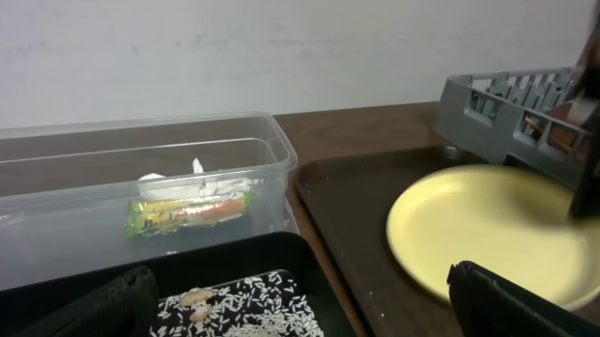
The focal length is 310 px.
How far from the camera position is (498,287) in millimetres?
69

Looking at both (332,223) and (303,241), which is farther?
(332,223)

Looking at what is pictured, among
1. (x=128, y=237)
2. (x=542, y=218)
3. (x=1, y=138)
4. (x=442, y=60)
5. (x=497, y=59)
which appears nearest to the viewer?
(x=128, y=237)

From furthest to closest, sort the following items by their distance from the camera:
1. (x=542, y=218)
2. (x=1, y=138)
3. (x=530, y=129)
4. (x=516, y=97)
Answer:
1. (x=516, y=97)
2. (x=530, y=129)
3. (x=542, y=218)
4. (x=1, y=138)

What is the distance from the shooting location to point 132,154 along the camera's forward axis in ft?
1.142

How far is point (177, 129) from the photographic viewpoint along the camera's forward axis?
0.352 meters

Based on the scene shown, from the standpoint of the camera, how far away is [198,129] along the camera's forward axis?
1.174 feet

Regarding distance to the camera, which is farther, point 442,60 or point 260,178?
point 442,60

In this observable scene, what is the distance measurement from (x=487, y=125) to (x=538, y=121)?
0.074 m

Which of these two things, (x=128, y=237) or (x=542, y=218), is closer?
(x=128, y=237)

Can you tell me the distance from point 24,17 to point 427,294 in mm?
611

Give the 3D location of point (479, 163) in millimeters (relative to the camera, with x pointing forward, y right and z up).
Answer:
(493, 284, 8)

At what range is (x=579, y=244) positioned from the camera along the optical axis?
1.003ft

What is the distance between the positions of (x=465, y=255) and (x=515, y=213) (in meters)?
0.097

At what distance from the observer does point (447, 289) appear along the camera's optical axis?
279 millimetres

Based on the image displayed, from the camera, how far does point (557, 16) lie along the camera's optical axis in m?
0.735

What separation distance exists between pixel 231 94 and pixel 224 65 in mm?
53

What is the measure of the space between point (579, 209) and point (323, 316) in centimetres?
25.5

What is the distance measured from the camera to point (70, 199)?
0.746 feet

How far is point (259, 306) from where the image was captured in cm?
26.4

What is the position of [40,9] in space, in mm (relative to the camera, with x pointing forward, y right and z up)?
(433, -361, 221)

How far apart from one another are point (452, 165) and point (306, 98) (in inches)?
11.72

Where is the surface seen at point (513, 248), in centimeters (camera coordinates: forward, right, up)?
(32.2, 22.2, -8.3)
